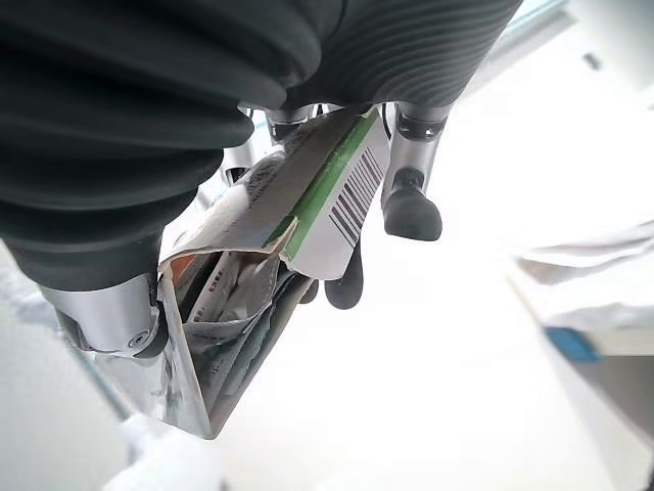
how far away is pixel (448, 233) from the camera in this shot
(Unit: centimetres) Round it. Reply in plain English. 84 cm.
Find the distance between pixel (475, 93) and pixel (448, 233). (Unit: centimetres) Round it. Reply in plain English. About 49 cm apart.
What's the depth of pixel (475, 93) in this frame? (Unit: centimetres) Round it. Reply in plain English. Maybe 98 cm.
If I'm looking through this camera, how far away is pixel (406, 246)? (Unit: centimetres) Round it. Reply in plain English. 81 cm or so.
